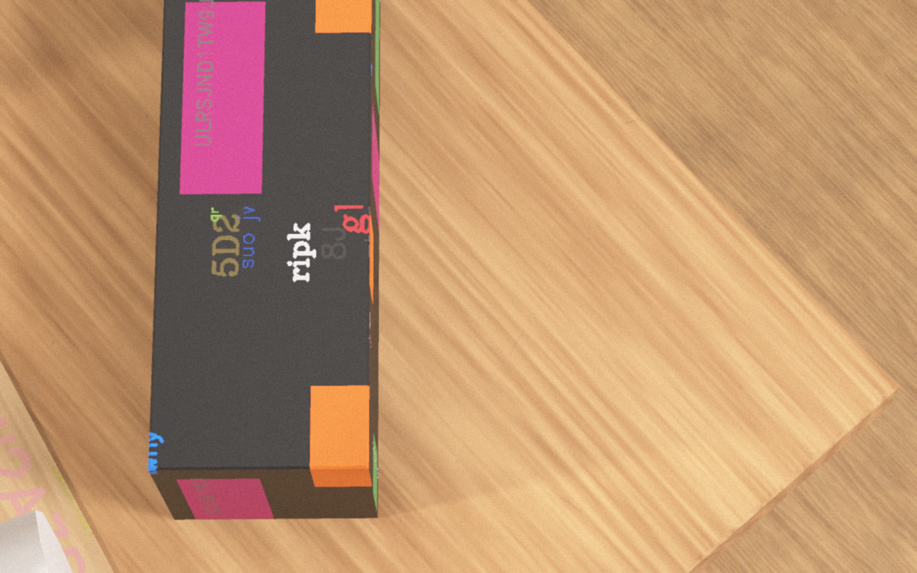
(1) Estimate how far from the lens point (278,102) is. Answer in mm. Leave out the unit.
Solution: 846
(2) From the viewpoint of this shot, is point (198,275) under 1200 millimetres away?
Solution: Yes.
(3) Given point (651,0) and point (509,334), return the one closer to the camera.
Solution: point (509,334)
